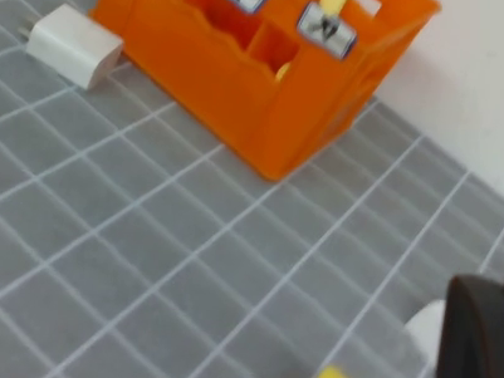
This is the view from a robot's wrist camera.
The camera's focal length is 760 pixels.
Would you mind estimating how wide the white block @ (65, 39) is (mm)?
41
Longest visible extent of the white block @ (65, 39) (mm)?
58
